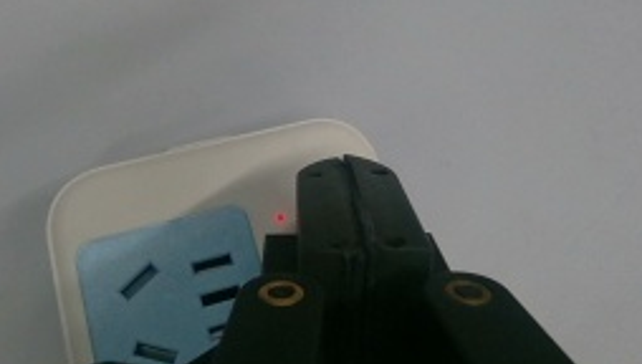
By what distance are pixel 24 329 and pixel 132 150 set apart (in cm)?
4.9

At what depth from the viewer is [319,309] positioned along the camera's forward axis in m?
0.069

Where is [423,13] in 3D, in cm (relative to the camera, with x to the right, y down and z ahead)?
(3.1, -5.1, 16.8)

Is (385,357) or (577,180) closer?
(385,357)

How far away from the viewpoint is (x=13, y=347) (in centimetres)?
12.1

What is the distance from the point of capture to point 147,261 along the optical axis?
0.342 feet

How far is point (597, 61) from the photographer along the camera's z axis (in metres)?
0.175

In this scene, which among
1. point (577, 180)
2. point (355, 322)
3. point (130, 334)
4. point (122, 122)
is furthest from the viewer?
point (577, 180)

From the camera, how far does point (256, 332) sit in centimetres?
6.5

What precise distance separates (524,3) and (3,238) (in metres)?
0.164

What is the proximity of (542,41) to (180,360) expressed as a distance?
14.2 centimetres

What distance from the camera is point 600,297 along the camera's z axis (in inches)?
6.01

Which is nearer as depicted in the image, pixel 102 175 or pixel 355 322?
pixel 355 322

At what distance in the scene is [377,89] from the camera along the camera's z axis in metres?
0.158

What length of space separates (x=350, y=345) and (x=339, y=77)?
0.307 ft

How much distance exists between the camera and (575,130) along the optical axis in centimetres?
16.6

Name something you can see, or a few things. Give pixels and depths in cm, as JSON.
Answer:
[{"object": "blue socket panel", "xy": [173, 297], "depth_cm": 10.3}, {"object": "small lit red indicator light", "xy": [279, 216], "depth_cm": 11.2}]

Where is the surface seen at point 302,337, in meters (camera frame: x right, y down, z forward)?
(-0.002, 0.018, 0.064)
